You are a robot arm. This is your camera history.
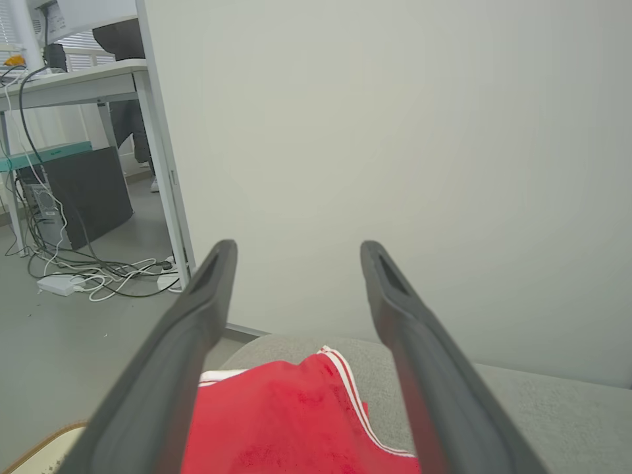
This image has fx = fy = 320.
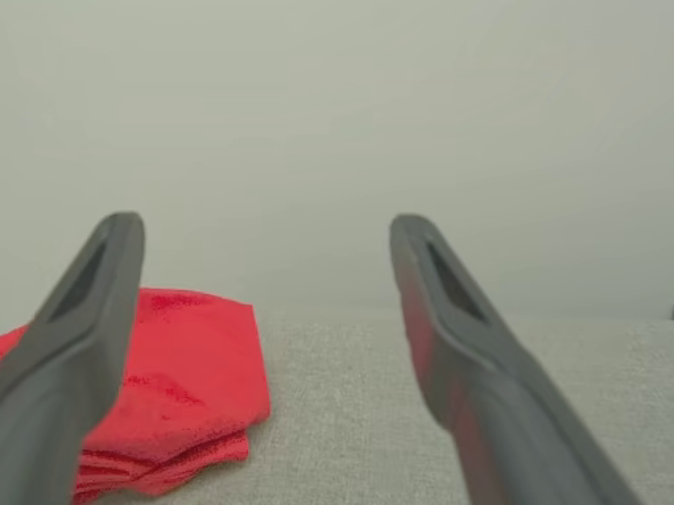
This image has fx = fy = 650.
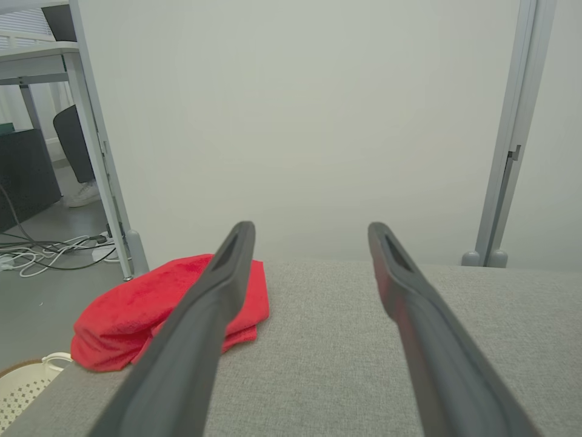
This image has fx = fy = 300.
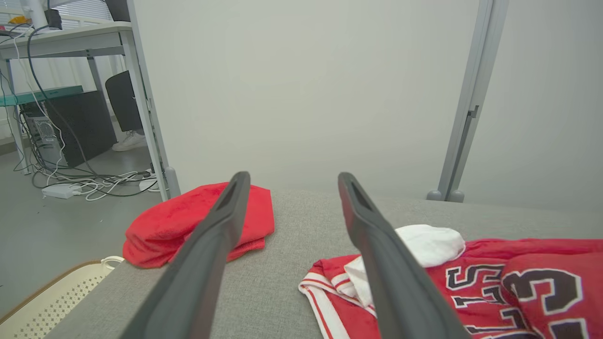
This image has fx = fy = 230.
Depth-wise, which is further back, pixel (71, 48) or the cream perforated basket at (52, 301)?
pixel (71, 48)

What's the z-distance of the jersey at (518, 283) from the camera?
around 8.2 inches

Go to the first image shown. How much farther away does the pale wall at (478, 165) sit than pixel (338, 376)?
around 9.4 inches

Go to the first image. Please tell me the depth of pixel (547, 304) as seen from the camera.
around 22.0 inches

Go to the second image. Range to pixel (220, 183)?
around 31.4 inches

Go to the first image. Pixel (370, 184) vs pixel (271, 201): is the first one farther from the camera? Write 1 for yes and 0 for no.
0

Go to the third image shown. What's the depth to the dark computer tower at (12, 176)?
around 64.9 inches

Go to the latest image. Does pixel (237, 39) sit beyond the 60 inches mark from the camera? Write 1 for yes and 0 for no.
0

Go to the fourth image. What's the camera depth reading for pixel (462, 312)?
around 8.8 inches

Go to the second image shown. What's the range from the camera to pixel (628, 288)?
around 30.3 inches

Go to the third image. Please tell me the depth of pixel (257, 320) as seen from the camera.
around 13.4 inches

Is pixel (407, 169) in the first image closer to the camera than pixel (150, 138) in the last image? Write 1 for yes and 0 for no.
1

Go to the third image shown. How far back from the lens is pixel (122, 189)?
around 35.1 inches

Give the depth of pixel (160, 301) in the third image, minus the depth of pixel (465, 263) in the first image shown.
-10.1 inches

